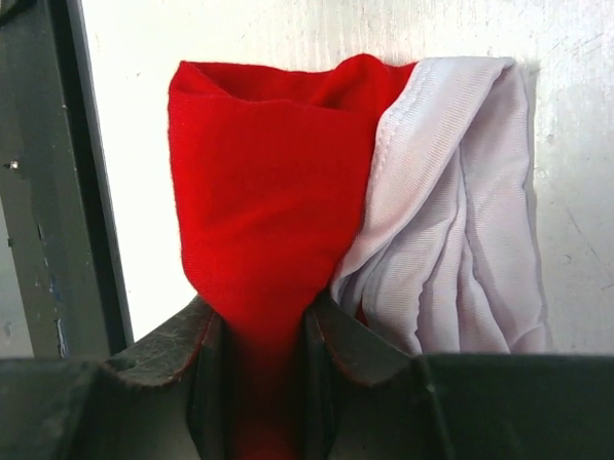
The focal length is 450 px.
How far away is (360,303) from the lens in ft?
0.390

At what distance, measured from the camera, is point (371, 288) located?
0.378 feet

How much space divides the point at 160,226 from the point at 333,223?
127 mm

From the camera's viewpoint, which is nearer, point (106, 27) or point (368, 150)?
point (368, 150)

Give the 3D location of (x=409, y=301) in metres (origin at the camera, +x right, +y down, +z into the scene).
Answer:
(0.025, 0.018, 0.112)

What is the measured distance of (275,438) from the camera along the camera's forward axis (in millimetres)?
111

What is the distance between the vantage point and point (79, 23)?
0.732ft

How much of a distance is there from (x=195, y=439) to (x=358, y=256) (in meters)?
0.056

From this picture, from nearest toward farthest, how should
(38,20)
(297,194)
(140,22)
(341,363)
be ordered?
(341,363) < (297,194) < (140,22) < (38,20)

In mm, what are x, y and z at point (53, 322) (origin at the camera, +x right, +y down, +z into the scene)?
(-184, 68, 310)

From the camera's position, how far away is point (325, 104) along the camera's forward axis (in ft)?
0.365

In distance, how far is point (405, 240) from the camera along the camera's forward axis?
0.370ft

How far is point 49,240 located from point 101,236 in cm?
5.9

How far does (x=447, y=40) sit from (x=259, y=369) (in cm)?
9.3

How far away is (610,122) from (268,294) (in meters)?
0.082

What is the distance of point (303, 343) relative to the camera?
0.107 meters

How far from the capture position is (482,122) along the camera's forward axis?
108mm

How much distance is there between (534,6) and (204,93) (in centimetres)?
7.6

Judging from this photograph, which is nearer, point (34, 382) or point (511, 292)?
point (34, 382)

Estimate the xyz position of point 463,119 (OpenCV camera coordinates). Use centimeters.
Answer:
(3.5, -2.5, 10.2)

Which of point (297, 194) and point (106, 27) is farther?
point (106, 27)

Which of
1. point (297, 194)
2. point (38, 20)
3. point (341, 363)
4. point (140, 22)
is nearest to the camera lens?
point (341, 363)

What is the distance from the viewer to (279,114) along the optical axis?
0.098 metres
